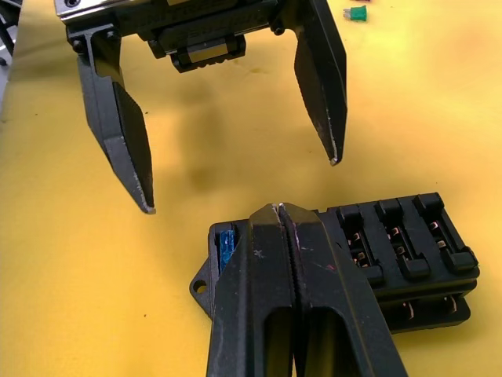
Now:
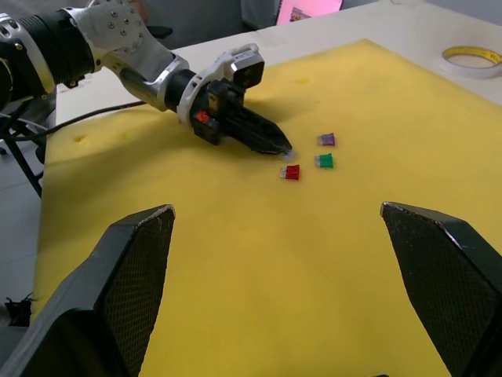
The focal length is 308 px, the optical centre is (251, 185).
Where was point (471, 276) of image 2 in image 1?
on the gripper
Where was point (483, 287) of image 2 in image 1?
on the gripper
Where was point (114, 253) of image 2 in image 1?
on the gripper
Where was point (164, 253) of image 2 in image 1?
on the gripper
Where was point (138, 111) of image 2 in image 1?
out of view
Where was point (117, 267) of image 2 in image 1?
on the gripper
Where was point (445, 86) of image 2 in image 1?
out of view
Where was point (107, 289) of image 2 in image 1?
on the gripper
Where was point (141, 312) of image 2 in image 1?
on the gripper
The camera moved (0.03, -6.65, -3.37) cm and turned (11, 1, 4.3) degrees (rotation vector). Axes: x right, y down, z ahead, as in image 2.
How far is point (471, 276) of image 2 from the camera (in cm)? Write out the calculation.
Match in image 1: it moves with the camera, so can't triangulate
Depth: about 6.3 cm
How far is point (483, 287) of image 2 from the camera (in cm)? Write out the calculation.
Match in image 1: it moves with the camera, so can't triangulate
Depth: about 6.0 cm
